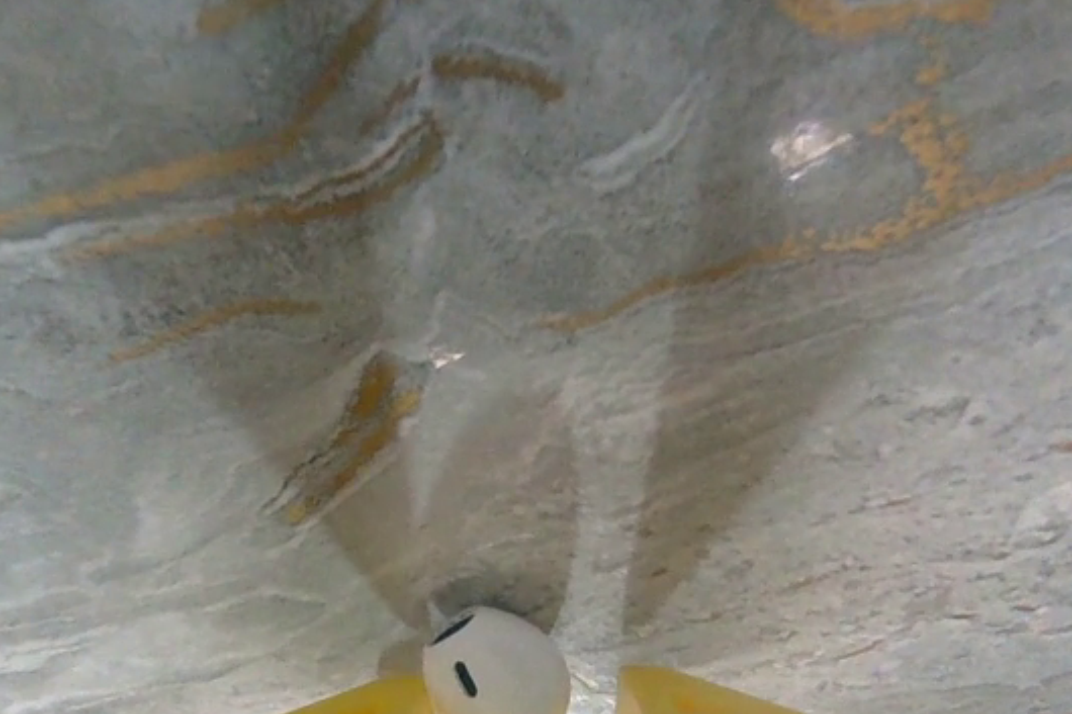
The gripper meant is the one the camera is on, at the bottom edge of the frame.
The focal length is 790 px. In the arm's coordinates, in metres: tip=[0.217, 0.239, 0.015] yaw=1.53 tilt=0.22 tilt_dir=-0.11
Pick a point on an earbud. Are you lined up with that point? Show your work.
Earbud: pixel (496, 672)
Going straight down, the gripper lands at: (528, 707)
Error right in the image ≈ -0.002 m
Error up in the image ≈ 0.010 m
Image right, in the arm's axes = (cos(yaw), sin(yaw)) = (cos(1.53), sin(1.53)) = (0.041, 0.999)
Image up, in the arm's axes = (-sin(yaw), cos(yaw)) = (-0.999, 0.041)
Move = error right * image right + error up * image up = -0.002 * (0.041, 0.999) + 0.010 * (-0.999, 0.041) = (-0.010, -0.002) m
Goal = tip + move = (0.217, 0.239) + (-0.010, -0.002) = (0.207, 0.237) m
Length of the move = sqrt((-0.010)^2 + (-0.002)^2) = 0.010 m
Lined up (within 0.02 m)? 0.010 < 0.02, so yes
